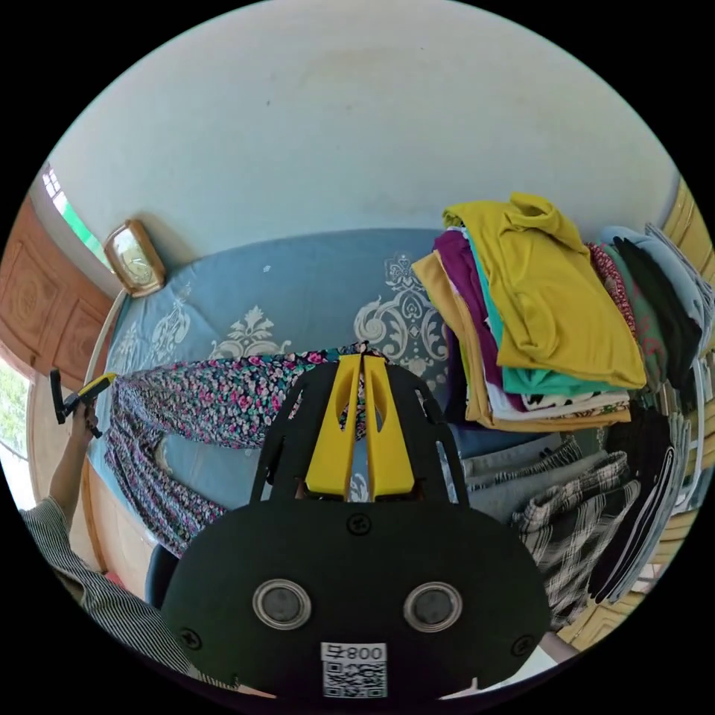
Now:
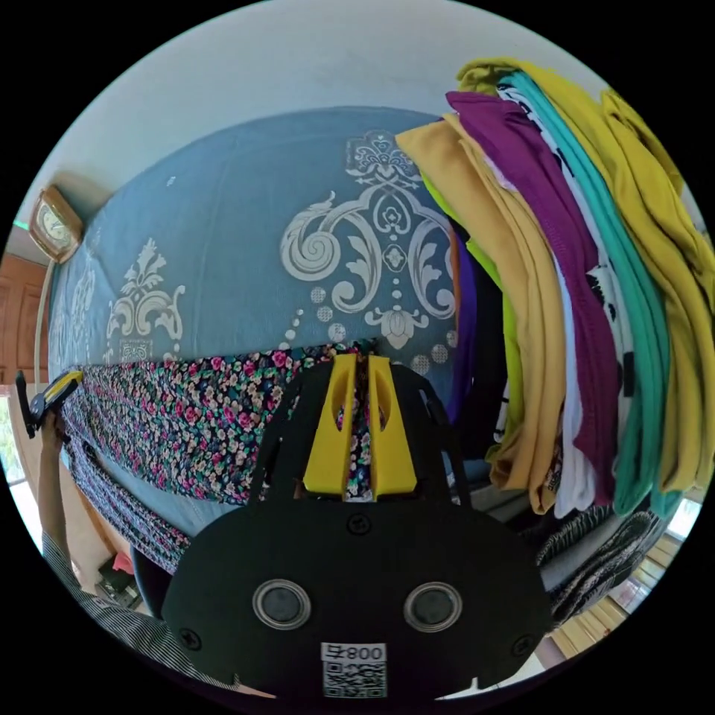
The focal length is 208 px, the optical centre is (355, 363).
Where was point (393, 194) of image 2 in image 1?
[412, 295]
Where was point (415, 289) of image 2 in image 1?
[425, 346]
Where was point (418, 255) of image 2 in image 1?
[426, 328]
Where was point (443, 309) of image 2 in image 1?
[441, 356]
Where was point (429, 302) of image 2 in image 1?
[433, 352]
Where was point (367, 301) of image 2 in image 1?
[401, 353]
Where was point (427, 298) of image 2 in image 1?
[432, 351]
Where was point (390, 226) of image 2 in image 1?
[411, 314]
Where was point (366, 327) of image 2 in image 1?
[401, 366]
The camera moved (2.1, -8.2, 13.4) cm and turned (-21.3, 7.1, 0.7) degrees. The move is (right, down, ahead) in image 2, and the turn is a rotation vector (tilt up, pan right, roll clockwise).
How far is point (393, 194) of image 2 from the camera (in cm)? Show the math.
In image 1: (412, 295)
Lens distortion: too large to triangulate
Estimated depth ≈ 15.9 cm
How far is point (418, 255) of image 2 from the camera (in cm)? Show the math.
In image 1: (426, 328)
Lens distortion: too large to triangulate
Estimated depth ≈ 16.0 cm
